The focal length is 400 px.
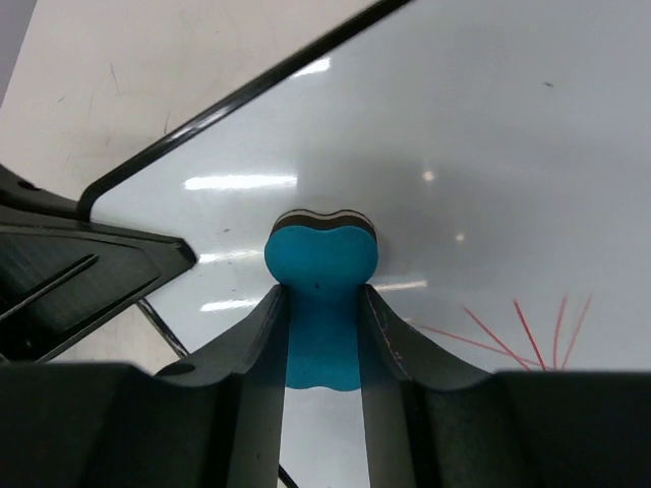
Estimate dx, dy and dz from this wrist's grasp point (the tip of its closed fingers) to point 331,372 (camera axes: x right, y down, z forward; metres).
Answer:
(0.003, 0.032, 0.009)

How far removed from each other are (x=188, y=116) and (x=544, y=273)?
31.1 centimetres

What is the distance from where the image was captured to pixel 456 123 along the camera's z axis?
0.132 m

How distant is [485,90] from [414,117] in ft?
0.077

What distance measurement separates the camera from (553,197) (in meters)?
0.140

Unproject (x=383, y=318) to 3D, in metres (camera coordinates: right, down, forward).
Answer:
(0.015, 0.019, 0.107)

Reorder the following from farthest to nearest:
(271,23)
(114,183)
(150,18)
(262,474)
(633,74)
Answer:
(150,18) → (271,23) → (114,183) → (633,74) → (262,474)

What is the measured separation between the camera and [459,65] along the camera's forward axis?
0.124 m

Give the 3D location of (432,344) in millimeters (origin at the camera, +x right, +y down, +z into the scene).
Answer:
(24, 22, 91)

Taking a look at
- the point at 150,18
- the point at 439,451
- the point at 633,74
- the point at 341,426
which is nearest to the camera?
the point at 439,451

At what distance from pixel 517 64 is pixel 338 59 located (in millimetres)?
56

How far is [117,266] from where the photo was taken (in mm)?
158

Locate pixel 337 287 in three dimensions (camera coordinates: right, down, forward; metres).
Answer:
(0.004, 0.013, 0.142)

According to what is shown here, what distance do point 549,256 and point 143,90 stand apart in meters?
0.377

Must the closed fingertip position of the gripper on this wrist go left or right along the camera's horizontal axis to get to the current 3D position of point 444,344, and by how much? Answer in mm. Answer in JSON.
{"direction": "right", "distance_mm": 52}

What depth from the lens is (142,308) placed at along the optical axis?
17.4cm

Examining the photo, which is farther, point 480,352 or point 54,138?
point 54,138

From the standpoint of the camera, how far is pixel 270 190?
14.7cm

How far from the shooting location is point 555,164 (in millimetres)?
135

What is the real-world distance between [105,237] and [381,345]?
11.9 cm

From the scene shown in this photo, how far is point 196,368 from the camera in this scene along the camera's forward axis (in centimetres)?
7.3

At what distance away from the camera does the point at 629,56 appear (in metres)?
0.120

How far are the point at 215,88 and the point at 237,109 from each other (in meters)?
0.235

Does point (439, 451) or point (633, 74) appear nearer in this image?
point (439, 451)

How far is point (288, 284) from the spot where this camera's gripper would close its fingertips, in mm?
15

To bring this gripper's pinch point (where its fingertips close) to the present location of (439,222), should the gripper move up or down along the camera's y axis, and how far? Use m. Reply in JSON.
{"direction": "up", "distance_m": 0.028}

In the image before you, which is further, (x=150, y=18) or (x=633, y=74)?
(x=150, y=18)
